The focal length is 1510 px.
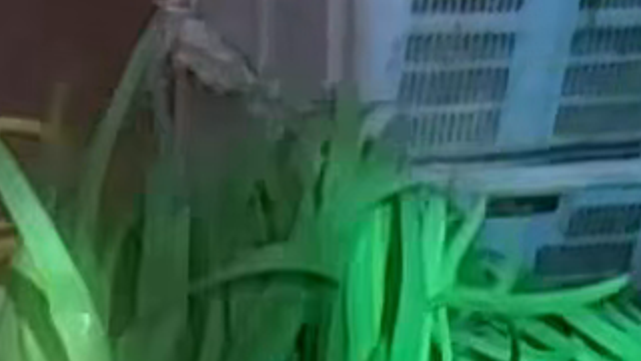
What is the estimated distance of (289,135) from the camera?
167.0 centimetres

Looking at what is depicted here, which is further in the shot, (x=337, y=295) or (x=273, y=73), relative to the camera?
(x=273, y=73)

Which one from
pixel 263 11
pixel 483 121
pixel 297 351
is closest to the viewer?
pixel 297 351

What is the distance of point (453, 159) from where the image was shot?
1590 millimetres

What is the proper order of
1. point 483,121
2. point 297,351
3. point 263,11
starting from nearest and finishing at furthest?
point 297,351 < point 483,121 < point 263,11

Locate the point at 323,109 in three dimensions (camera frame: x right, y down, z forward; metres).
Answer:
(0.003, -0.076, 1.606)

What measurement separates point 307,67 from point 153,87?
0.355m

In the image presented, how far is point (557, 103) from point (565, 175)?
0.311ft

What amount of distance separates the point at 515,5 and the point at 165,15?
668mm

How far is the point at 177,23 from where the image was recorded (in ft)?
6.572

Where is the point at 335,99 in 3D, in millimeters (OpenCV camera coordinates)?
(15, -83, 1552)

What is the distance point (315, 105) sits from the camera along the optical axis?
163.4 cm

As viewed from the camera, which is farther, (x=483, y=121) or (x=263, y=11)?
(x=263, y=11)

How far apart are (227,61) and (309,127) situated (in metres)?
0.245

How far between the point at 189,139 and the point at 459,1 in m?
0.414

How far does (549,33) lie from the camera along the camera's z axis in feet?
5.207

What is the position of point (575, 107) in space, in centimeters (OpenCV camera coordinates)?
(28.4, -8.1, 166.0)

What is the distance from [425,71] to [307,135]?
172mm

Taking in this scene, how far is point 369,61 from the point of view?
59.43 inches

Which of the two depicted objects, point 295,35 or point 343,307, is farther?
point 295,35

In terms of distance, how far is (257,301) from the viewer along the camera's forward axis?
0.354 metres

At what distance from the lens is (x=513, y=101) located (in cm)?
160.7

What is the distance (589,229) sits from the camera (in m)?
1.721
